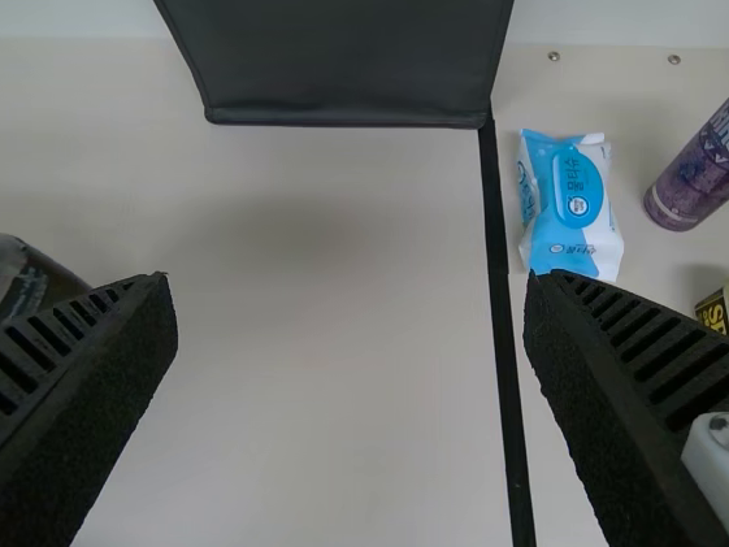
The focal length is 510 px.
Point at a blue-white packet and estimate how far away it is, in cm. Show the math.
Position in the image: (572, 234)
Edge pixels: (521, 207), (610, 204)
Span in the image = √((610 − 521)² + (207 − 204)²) = 89 px
True span ≈ 7.9 cm
Depth = focal length × true span ÷ span in the image = 510 × 7.9 ÷ 89 = 45.3 cm
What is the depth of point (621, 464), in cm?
7.1
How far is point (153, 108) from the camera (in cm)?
54.6
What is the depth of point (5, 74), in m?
0.563
